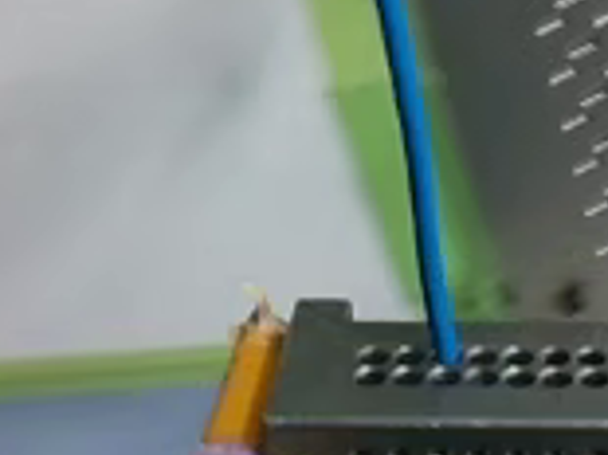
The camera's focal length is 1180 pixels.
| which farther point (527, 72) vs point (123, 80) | point (123, 80) |
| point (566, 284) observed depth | 46cm |
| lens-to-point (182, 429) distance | 67cm |
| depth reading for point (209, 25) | 44cm |
